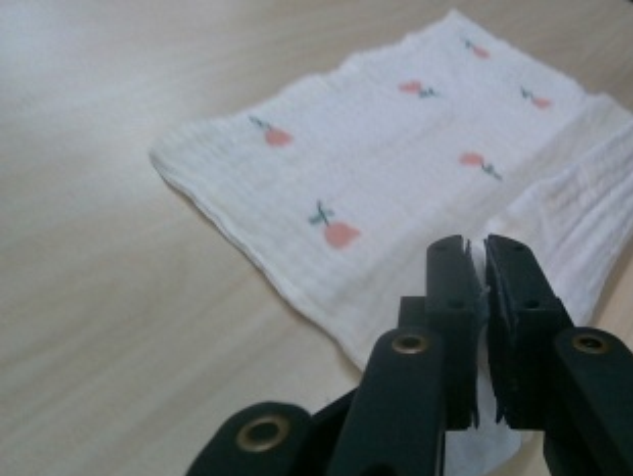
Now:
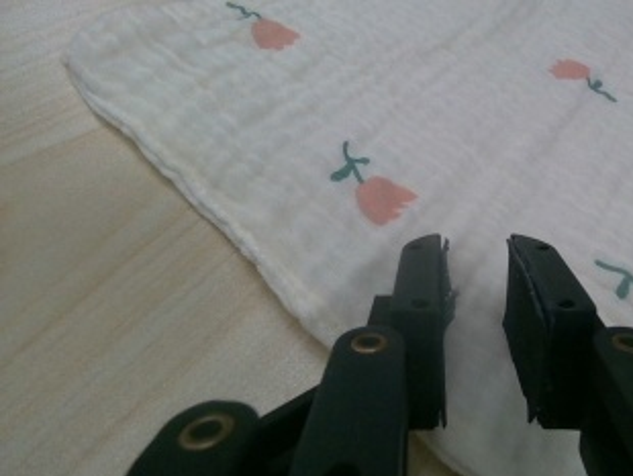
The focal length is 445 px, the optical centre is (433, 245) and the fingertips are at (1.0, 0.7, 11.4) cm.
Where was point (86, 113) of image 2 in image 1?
[162, 183]
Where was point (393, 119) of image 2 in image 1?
[350, 189]
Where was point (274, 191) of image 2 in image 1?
[274, 228]
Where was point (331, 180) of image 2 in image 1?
[309, 223]
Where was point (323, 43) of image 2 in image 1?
[309, 143]
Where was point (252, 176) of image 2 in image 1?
[261, 220]
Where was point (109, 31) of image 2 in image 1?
[178, 135]
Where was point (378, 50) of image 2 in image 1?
[344, 147]
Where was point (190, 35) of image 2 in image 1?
[227, 138]
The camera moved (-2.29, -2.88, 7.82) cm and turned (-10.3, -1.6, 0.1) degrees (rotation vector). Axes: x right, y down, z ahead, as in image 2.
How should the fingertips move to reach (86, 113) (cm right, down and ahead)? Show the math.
Same point in image 1: (162, 183)
Lens distortion: small
Corrected for the turn = (162, 183) rotated by (10.3, 1.6, -0.1) degrees = (168, 101)
Parallax in x = 168 - 86 = 82 px
Pixels from centre = 168 - 433 = -265 px
Depth = (focal length · move right - pixels from centre · move ahead) / parallax = (445 · (-2.29) - (-265) · 7.82) / 82 = (-1019.05 - (-2072.3)) / 82 = 1053.25 / 82 = 12.8 cm
Right of the camera ≈ -10.1 cm
Down from the camera ≈ -3.9 cm
From the fingertips = (right, down, depth) - fingertips = (-10.1, -3.9, 12.8) - (1.0, 0.7, 11.4) = (-11.1, -4.6, 1.4) cm
Between the fingers? no
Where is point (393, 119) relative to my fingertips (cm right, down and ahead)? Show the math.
Same point in image 1: (350, 189)
Lens distortion: small
Corrected for the turn = (350, 189) rotated by (10.3, 1.6, -0.1) degrees = (360, 106)
Parallax in x = 360 - 393 = -33 px
Pixels from centre = 360 - 433 = -73 px
Depth = (focal length · move right - pixels from centre · move ahead) / parallax = (445 · (-2.29) - (-73) · 7.82) / (-33) = (-1019.05 - (-570.86)) / (-33) = -448.19 / (-33) = 13.6 cm
Right of the camera = (x - centre x) · depth / focal length = (393 - 433) · 13.6 / 445 = -1.2 cm
Down from the camera = (y - centre y) · depth / focal length = (119 - 245) · 13.6 / 445 = -3.9 cm
From the fingertips = (right, down, depth) - fingertips = (-1.2, -3.9, 13.6) - (1.0, 0.7, 11.4) = (-2.2, -4.6, 2.2) cm
Between the fingers? no
